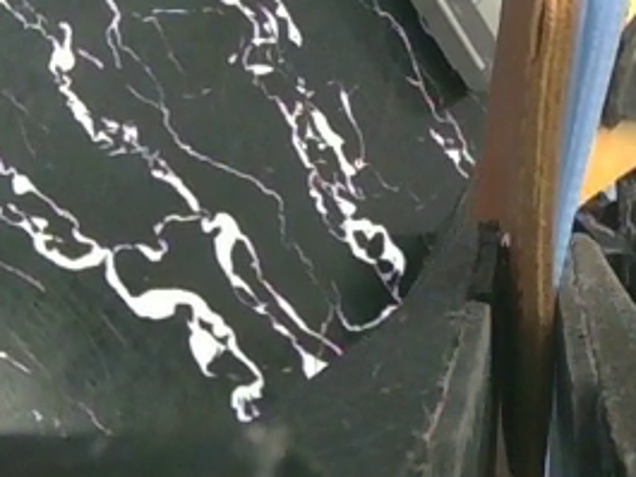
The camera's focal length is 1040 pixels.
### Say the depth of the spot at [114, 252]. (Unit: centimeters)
Depth: 43.1 centimeters.

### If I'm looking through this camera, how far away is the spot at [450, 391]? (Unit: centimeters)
The camera is 8.8 centimeters from the spot at [450, 391].

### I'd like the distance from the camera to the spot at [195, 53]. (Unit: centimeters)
I'd say 48.1 centimeters.

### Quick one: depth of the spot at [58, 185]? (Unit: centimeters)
Maybe 42.1 centimeters.

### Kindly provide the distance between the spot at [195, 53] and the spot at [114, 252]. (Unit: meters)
0.104 meters

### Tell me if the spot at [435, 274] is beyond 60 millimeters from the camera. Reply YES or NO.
YES.

